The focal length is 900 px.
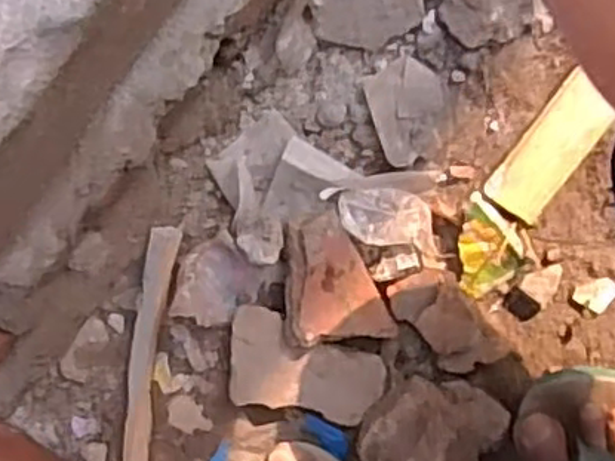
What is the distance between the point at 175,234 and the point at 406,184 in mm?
169

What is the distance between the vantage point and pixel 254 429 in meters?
0.674

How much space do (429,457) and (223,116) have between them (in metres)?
0.278

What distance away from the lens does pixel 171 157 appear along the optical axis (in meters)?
0.640

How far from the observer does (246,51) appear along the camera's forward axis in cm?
62.4

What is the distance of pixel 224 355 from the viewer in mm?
666

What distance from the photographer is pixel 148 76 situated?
1.715 ft

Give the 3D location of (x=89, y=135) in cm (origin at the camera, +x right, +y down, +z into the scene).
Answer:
(-12.9, -5.6, 52.7)

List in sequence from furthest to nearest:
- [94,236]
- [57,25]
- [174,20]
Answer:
[94,236]
[174,20]
[57,25]

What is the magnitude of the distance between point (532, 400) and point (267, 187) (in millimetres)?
242

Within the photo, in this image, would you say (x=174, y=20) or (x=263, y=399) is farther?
(x=263, y=399)

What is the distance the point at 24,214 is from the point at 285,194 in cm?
20.7

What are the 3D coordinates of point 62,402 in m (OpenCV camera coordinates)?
(-0.186, 0.131, 0.674)

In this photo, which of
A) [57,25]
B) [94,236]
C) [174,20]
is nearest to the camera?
[57,25]

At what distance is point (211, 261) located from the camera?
2.150ft

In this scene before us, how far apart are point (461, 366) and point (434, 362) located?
1.9cm

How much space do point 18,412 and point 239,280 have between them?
195 mm

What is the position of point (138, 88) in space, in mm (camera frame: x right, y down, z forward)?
(-100, -84, 524)

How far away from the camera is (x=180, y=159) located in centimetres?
64.2

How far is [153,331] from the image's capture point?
25.76 inches

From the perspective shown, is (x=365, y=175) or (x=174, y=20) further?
(x=365, y=175)

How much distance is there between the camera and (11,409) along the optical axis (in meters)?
0.654
